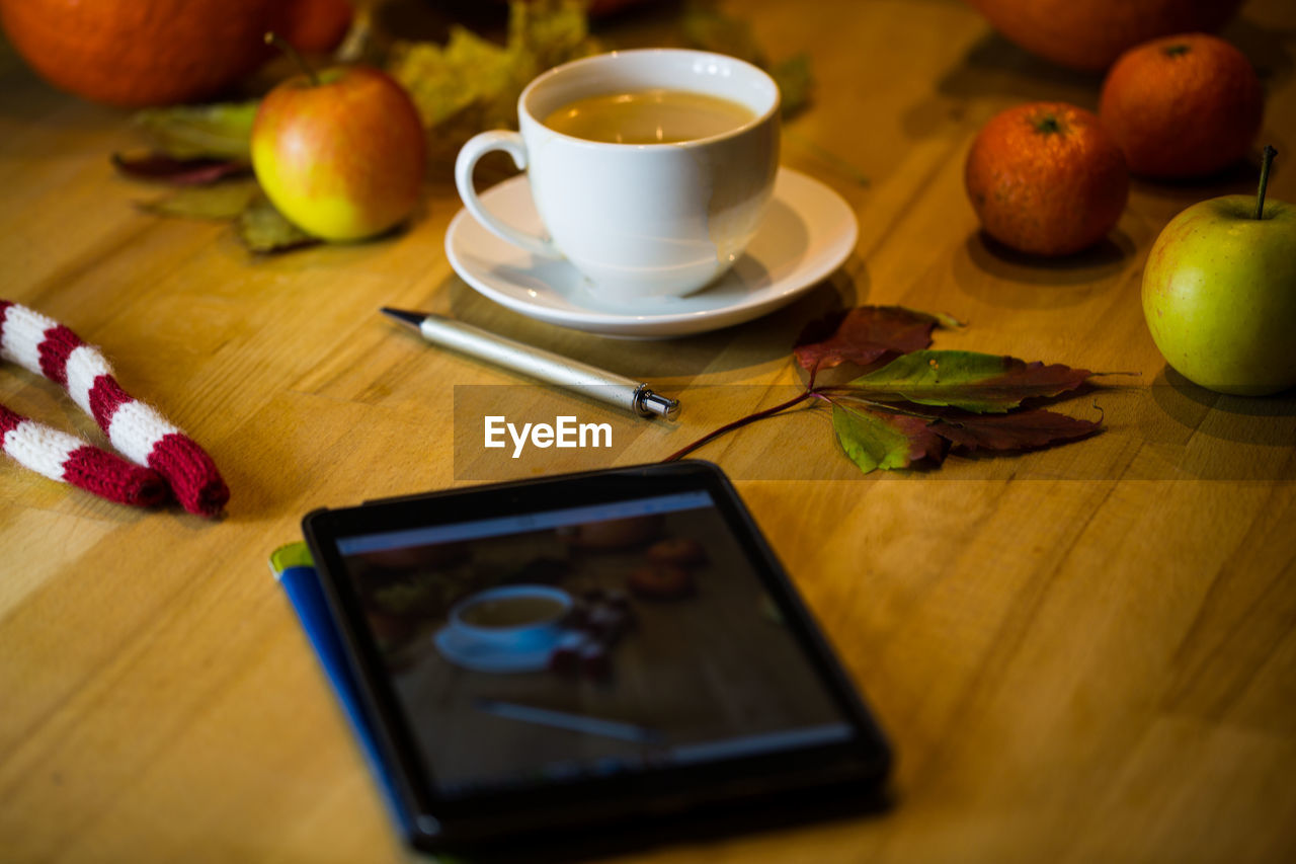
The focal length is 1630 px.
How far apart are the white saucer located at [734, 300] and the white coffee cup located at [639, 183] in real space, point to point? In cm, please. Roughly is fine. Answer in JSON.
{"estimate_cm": 7}

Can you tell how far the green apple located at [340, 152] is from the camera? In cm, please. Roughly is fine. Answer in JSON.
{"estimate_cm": 65}

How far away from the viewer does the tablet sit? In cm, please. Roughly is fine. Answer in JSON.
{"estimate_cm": 46}

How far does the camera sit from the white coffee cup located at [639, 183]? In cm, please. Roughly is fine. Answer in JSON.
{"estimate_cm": 56}

